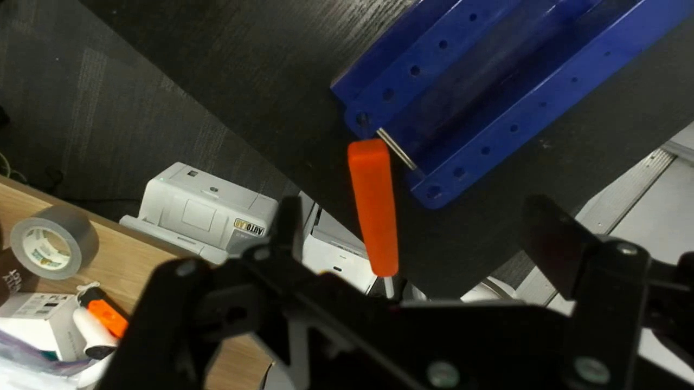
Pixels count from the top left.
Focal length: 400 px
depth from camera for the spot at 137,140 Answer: roughly 133 centimeters
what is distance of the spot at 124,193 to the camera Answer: roughly 141 centimeters
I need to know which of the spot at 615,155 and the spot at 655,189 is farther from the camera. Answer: the spot at 655,189
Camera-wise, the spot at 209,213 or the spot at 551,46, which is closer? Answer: the spot at 551,46
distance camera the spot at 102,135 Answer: roughly 134 centimeters
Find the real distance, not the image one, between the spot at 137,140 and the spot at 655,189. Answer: roughly 169 centimeters
